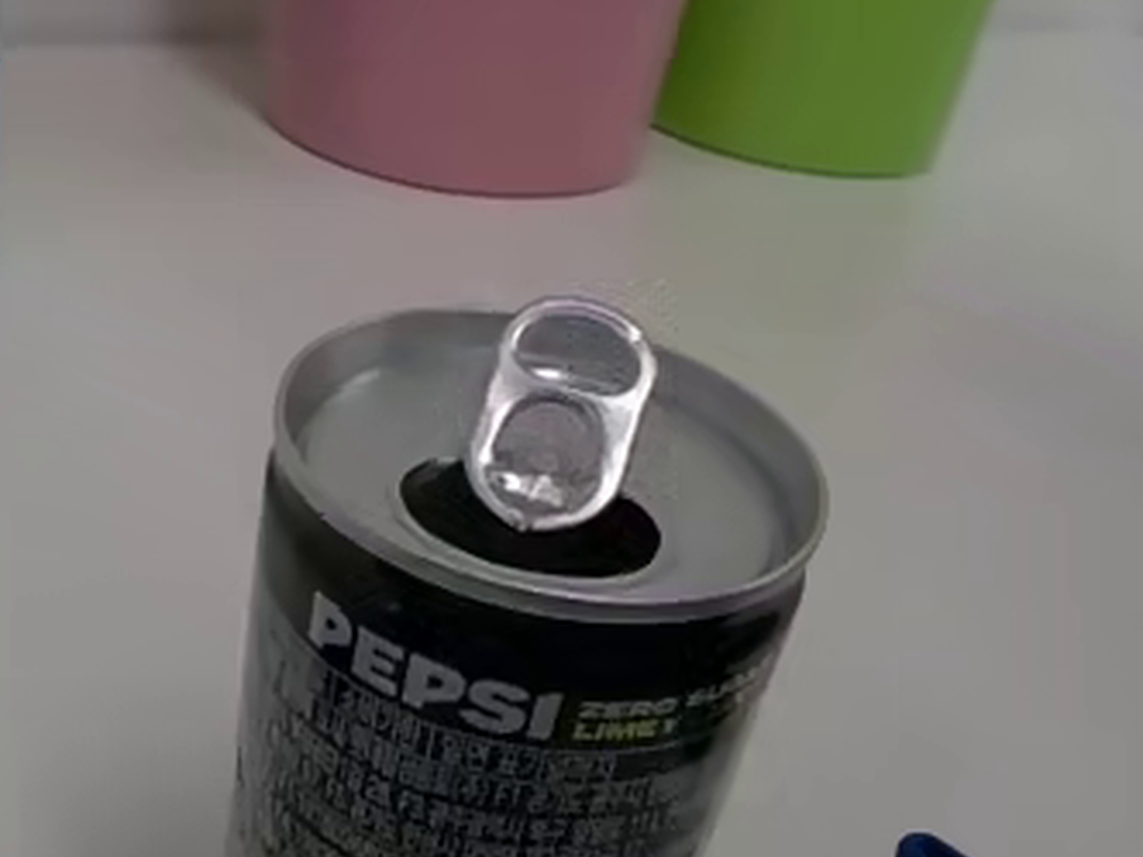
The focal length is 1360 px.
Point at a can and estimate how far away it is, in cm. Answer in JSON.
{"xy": [504, 662], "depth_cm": 11.1}
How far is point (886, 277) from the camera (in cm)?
45.6
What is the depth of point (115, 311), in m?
0.360
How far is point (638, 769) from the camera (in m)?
0.119
